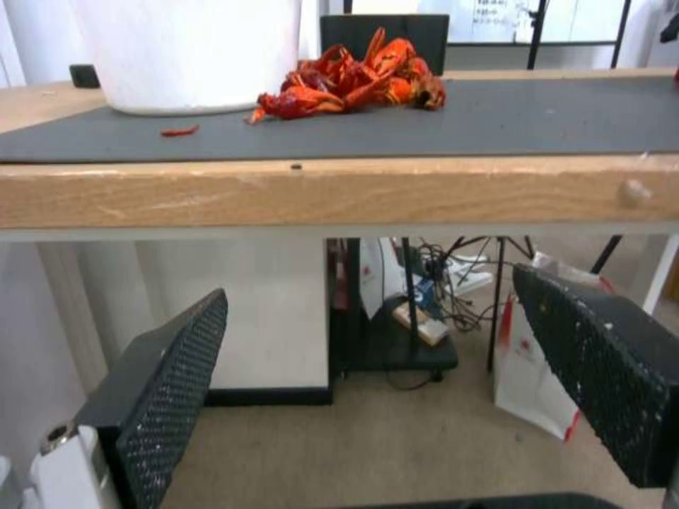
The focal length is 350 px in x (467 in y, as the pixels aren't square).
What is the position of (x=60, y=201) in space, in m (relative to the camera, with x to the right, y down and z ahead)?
(-0.140, -0.023, 0.171)

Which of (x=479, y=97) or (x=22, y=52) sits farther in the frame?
(x=22, y=52)

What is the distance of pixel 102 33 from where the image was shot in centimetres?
26.8

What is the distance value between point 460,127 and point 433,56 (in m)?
0.450

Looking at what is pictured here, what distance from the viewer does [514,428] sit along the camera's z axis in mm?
1016

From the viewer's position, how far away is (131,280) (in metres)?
0.925

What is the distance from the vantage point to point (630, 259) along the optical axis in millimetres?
1724

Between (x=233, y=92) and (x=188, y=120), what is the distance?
43 mm

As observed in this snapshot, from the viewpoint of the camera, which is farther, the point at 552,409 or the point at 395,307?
the point at 395,307

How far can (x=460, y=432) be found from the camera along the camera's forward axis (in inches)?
39.74

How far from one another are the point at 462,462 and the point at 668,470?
992 millimetres

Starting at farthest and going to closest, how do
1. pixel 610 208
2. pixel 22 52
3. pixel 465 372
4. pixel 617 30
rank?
1. pixel 617 30
2. pixel 465 372
3. pixel 22 52
4. pixel 610 208

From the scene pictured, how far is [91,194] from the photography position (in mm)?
170

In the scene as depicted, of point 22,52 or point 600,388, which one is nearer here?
point 600,388

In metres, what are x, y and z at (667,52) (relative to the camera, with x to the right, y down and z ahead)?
(2.489, -1.176, 2.537)

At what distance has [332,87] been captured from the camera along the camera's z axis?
289mm

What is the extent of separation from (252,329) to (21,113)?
2.379 ft

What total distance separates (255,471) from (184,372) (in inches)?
37.48

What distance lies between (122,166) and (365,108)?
195 millimetres

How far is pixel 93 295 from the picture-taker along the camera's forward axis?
3.093ft

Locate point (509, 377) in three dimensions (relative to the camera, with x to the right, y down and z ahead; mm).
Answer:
(522, 267, 1027)

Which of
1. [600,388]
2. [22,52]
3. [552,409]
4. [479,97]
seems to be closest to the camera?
[600,388]

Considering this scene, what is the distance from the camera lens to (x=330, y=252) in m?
1.141
